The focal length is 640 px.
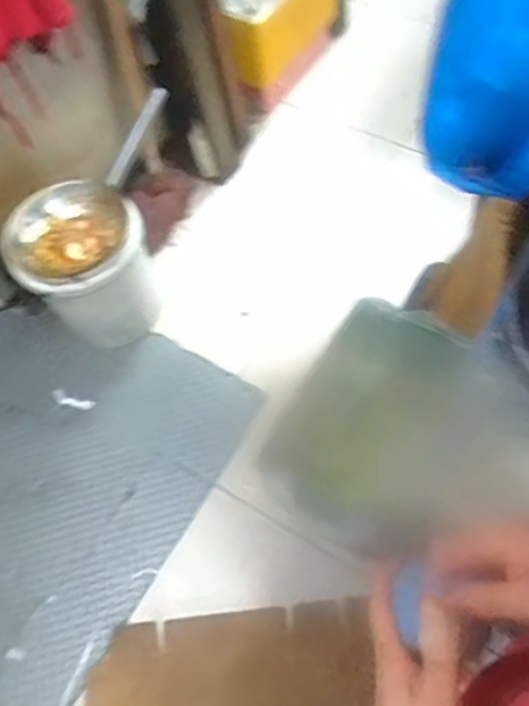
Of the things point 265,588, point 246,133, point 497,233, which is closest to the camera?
point 497,233

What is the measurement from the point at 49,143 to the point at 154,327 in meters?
0.515

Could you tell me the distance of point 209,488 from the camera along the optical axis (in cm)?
152.5

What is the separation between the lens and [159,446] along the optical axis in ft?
5.175

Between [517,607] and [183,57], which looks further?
[183,57]

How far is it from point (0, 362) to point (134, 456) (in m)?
0.465

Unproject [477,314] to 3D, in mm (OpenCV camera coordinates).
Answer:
(486, -88, 1421)

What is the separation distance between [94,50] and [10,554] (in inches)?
44.98

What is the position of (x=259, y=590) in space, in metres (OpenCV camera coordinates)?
(-0.008, 0.517, 1.440)

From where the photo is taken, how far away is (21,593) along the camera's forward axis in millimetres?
1462

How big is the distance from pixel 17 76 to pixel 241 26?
0.683m

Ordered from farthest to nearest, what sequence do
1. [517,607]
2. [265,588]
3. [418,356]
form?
1. [265,588]
2. [418,356]
3. [517,607]

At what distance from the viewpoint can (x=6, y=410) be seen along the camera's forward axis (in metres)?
1.682

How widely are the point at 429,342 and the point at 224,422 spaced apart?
0.631 metres

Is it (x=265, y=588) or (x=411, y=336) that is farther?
(x=265, y=588)

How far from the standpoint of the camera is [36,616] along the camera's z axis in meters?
1.429

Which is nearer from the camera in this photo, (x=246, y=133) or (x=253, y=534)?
(x=253, y=534)

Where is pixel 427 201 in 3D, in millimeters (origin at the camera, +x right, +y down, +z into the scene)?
(404, -377, 1535)

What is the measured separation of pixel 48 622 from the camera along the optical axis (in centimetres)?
141.7

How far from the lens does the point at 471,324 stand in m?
1.442

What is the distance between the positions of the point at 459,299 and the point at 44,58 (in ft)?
3.318

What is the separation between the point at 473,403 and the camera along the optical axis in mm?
747

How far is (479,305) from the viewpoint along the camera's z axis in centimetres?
140.2
